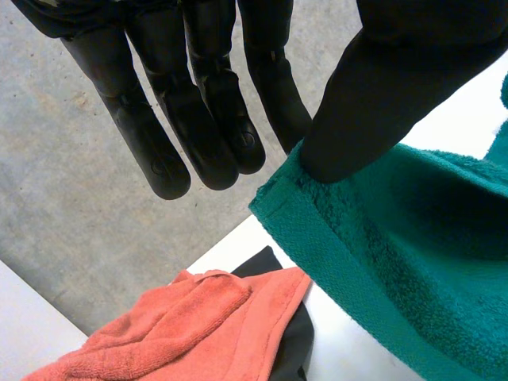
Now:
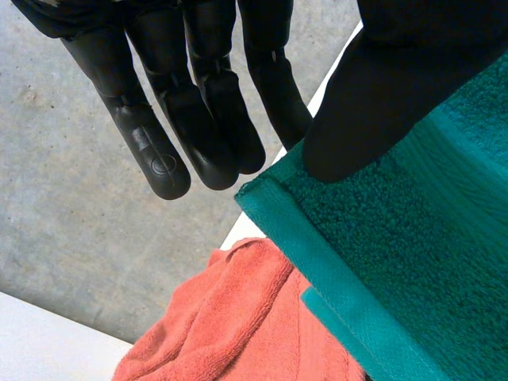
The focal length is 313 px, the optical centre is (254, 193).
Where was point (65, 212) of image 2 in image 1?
[69, 199]
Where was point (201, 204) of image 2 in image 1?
[183, 229]
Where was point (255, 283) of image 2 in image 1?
[216, 304]
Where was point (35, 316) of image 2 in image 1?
[8, 278]
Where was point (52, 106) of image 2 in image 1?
[95, 114]
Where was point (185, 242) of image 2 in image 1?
[158, 255]
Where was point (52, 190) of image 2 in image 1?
[67, 178]
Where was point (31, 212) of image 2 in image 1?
[41, 189]
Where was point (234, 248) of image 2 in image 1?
[206, 275]
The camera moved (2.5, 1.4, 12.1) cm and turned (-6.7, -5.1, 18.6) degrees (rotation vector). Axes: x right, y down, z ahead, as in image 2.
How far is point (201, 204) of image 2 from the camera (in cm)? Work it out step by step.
In image 1: (183, 229)
Lens distortion: small
Without the rotation = (183, 229) rotated by (6.7, 5.1, -18.6) degrees = (221, 208)
Parallax in x = 221 − 201 = 20 px
Pixels from centre = 221 − 254 = -33 px
Depth = (focal length × move right − pixels from centre × move ahead) ÷ parallax = (313 × 2.5 − (-33) × 12.1) ÷ 20 = (782.5 − (-399.3)) ÷ 20 = 1181.8 ÷ 20 = 59.1 cm
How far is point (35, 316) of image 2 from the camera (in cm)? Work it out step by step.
In image 1: (8, 278)
Lens distortion: small
Without the rotation = (8, 278) rotated by (6.7, 5.1, -18.6) degrees = (87, 299)
Parallax in x = 87 − 35 = 52 px
Pixels from centre = 87 − 254 = -167 px
Depth = (focal length × move right − pixels from centre × move ahead) ÷ parallax = (313 × 2.5 − (-167) × 12.1) ÷ 52 = (782.5 − (-2020.7)) ÷ 52 = 2803.2 ÷ 52 = 53.9 cm
